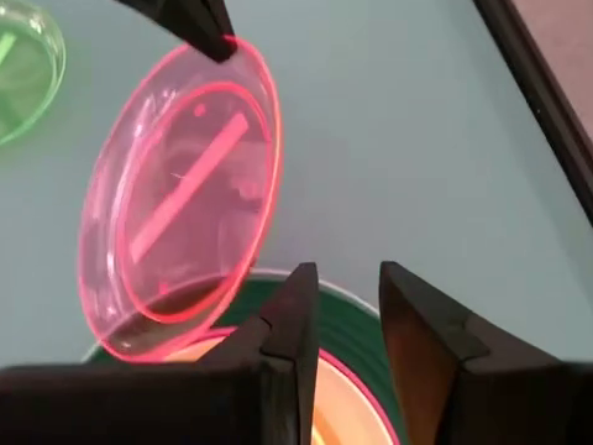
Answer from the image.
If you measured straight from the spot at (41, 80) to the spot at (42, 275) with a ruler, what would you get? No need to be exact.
180 millimetres
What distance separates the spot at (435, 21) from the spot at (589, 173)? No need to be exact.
188 millimetres
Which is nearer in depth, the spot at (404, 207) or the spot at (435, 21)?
the spot at (404, 207)
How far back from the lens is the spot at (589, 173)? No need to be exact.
295 millimetres
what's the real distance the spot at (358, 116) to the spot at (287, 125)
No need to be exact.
61 millimetres
